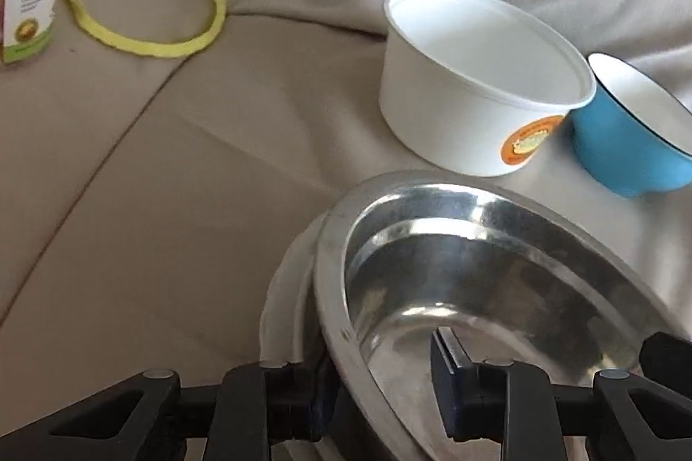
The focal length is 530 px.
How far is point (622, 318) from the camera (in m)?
0.20
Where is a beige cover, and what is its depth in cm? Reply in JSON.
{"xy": [41, 232], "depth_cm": 23.4}
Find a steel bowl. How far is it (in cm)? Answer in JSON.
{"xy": [416, 251], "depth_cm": 19.9}
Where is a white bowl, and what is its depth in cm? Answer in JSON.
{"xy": [470, 93], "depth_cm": 28.1}
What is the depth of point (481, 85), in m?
0.28
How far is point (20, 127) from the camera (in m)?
0.26
